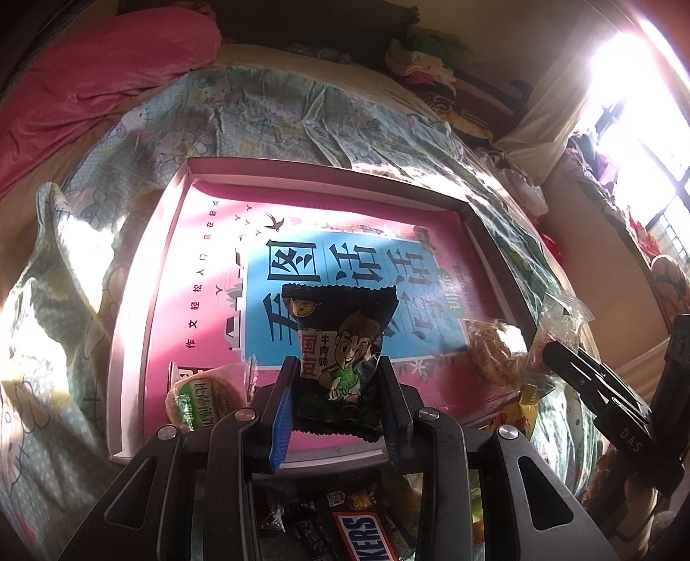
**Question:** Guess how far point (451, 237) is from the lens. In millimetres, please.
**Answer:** Looks like 264 mm.

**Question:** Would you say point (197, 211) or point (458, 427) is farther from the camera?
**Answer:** It's point (197, 211).

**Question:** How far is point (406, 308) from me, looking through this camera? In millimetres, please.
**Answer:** Its depth is about 195 mm.

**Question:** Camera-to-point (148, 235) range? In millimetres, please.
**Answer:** Its depth is about 134 mm.

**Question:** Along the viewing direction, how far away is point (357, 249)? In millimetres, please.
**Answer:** That's 213 mm.

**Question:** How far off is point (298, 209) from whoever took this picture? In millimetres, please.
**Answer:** Depth: 220 mm.

